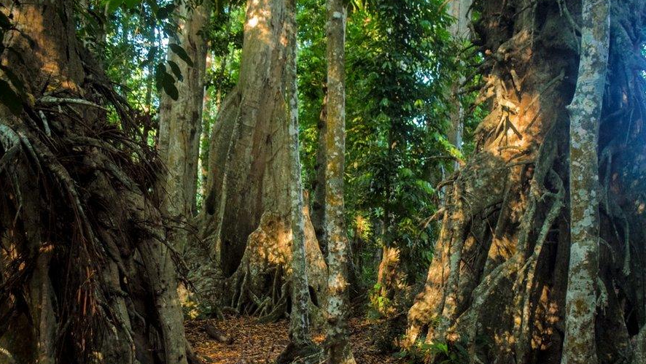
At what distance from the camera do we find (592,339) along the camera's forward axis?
3.61 meters

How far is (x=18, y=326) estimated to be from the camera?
2589mm

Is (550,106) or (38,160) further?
(550,106)

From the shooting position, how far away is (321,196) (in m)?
12.8

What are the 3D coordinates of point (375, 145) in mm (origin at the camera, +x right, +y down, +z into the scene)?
(1203, -830, 10729)

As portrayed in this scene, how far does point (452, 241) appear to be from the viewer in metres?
5.56

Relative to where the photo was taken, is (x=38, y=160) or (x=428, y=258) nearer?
(x=38, y=160)

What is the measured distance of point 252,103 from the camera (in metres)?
9.57

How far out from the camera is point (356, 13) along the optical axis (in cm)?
1388

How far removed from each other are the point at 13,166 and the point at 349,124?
987cm

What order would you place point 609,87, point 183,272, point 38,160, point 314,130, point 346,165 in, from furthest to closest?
point 314,130, point 346,165, point 609,87, point 183,272, point 38,160

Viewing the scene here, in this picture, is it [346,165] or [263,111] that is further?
[346,165]

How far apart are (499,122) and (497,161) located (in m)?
0.51

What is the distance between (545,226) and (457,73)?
7087 mm

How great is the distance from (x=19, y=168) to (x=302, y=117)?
14384 mm

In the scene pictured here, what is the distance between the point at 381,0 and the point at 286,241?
5.42 metres

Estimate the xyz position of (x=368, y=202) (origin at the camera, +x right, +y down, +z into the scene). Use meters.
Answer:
(0.99, 0.44, 10.30)

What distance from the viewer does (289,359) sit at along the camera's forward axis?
19.6ft

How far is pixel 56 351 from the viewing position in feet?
8.01

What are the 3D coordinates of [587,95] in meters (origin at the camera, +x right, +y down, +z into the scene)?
(2.14, -0.70, 3.81)

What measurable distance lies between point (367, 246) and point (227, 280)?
8300mm

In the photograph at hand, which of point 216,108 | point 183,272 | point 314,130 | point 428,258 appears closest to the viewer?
point 183,272

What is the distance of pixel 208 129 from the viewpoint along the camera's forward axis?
21909 millimetres
